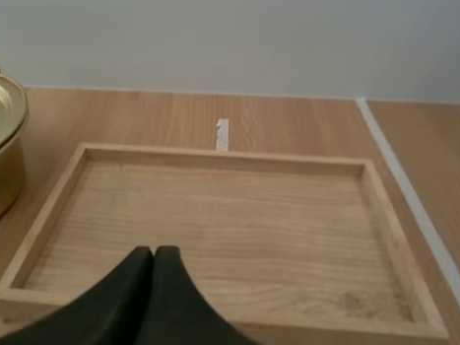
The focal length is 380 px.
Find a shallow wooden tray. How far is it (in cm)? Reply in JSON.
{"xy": [221, 157], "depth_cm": 33.6}
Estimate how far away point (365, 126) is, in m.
0.414
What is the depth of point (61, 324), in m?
0.065
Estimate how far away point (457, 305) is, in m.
0.247
